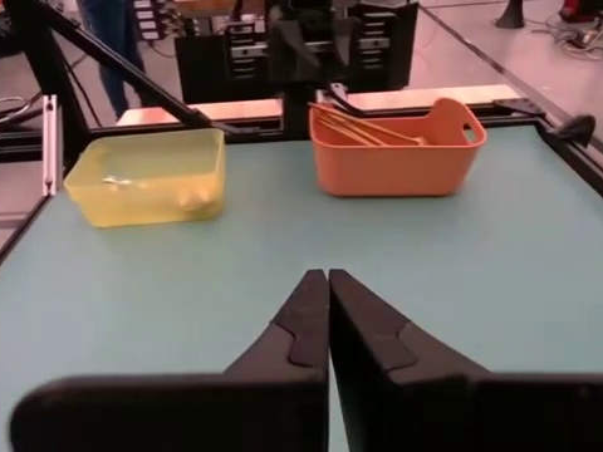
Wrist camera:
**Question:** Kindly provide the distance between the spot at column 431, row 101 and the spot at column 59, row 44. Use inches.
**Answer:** Roughly 24.6 in.

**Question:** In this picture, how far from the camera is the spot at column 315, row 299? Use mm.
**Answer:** That's 84 mm.

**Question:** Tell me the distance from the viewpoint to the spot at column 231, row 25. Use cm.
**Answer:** Estimated at 42.1 cm.

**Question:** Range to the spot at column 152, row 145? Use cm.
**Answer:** Looks like 57.1 cm.

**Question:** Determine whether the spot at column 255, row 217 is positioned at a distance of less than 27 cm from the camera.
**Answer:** No.

